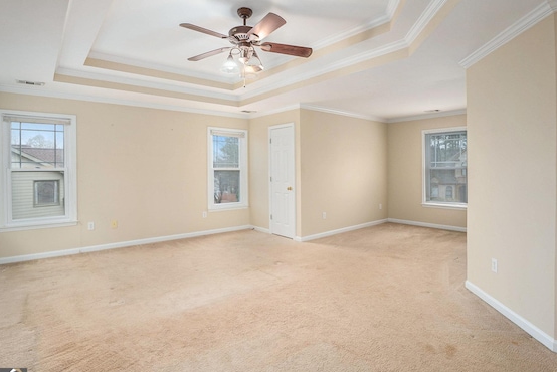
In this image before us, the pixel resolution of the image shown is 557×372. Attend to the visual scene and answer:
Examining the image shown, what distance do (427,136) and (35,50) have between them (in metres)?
6.52

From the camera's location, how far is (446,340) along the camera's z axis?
7.63 ft

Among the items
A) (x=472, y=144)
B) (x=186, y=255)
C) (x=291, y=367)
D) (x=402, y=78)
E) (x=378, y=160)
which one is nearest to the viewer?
(x=291, y=367)

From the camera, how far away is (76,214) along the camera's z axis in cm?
479

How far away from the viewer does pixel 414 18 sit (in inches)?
104

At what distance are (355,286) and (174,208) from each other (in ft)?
11.7

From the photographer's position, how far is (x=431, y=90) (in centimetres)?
448

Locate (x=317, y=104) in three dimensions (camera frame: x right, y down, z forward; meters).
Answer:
(0.67, -1.42, 5.44)

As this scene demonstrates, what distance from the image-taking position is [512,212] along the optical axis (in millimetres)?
2540

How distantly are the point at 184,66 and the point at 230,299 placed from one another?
10.7 feet

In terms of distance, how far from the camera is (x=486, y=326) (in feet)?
8.24

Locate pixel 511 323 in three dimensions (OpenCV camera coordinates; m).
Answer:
(1.86, 1.09, 2.53)

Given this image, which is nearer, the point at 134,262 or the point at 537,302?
the point at 537,302

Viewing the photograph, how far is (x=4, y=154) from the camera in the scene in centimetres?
427

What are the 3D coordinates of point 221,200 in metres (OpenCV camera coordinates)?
(-1.12, 0.28, 6.33)

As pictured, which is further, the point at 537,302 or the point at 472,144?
the point at 472,144

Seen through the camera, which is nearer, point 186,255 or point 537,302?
point 537,302

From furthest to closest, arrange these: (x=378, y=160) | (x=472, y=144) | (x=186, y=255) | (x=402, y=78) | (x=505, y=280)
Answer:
(x=378, y=160)
(x=186, y=255)
(x=402, y=78)
(x=472, y=144)
(x=505, y=280)

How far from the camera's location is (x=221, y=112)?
6098 mm

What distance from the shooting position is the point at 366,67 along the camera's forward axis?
3546mm

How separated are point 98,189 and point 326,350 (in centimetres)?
426

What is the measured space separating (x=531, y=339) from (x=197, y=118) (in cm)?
543

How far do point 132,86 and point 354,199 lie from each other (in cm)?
444
